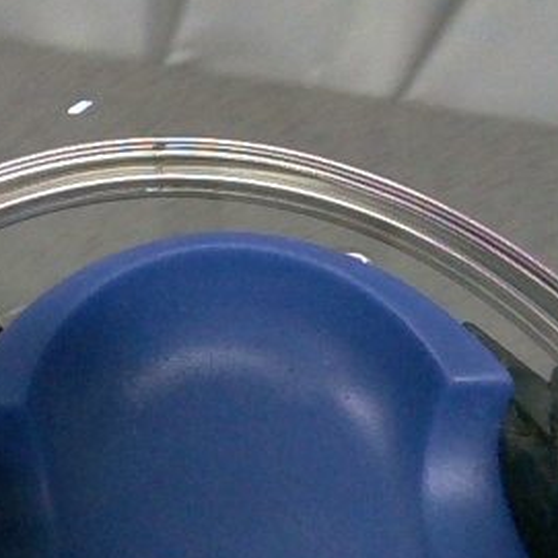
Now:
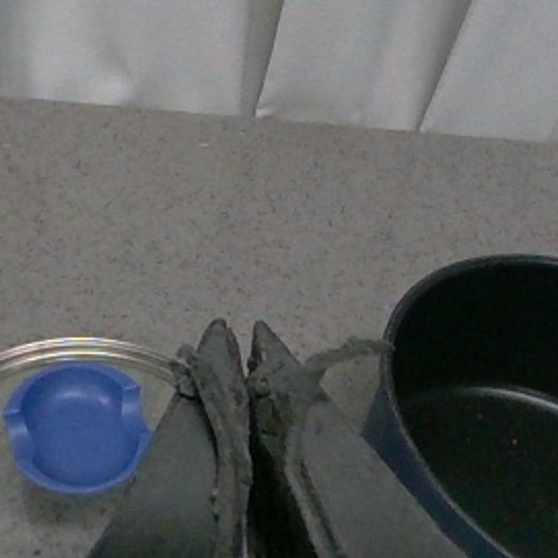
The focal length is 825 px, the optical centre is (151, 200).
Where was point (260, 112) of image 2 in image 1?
[175, 56]
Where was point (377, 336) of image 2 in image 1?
hidden
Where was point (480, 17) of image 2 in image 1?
out of view
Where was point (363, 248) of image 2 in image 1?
hidden
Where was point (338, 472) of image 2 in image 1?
on the gripper
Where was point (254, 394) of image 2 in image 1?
on the gripper
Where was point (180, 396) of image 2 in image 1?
on the gripper
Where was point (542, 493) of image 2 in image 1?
out of view
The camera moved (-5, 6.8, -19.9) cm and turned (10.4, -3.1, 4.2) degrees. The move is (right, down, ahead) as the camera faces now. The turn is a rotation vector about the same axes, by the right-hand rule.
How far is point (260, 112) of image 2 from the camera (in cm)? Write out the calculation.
In image 1: (175, 56)
Lens distortion: small
Without the rotation = (175, 56) rotated by (-10.4, 3.1, -4.2) degrees = (214, 204)
Shift in y = 204 − 112 = 92 px
Pixels from centre = 204 − 200 = 4 px
Depth = (focal length × move down − pixels from centre × move ahead) ÷ shift = (825 × 6.8 − 4 × (-19.9)) ÷ 92 = (5610 − (-79.6)) ÷ 92 = 5689.6 ÷ 92 = 61.8 cm
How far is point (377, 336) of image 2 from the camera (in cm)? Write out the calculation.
In image 1: hidden, so can't triangulate
Depth ≈ 44.8 cm
